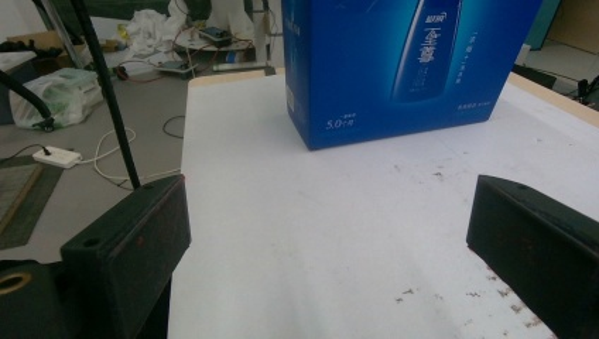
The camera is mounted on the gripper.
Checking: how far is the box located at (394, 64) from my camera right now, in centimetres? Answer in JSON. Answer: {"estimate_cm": 32.0}
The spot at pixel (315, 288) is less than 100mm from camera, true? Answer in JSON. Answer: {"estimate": false}
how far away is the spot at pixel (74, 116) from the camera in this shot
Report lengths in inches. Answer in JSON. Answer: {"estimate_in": 70.5}
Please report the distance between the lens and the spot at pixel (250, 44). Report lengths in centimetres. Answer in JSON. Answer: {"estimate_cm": 233.8}
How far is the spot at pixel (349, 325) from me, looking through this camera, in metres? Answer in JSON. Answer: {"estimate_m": 0.206}
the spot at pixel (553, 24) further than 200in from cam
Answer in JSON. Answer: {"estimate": false}
